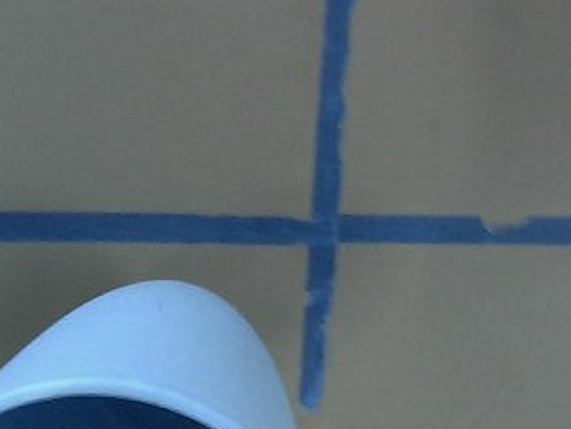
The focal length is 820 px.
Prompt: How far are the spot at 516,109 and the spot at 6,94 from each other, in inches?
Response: 6.4 inches

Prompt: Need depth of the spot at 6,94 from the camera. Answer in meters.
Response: 0.249 meters

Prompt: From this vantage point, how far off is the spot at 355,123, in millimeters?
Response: 266 millimeters

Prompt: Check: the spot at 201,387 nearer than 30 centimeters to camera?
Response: yes

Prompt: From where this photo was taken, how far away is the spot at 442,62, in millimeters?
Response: 269 millimeters

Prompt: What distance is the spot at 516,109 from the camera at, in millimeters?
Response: 274 millimeters

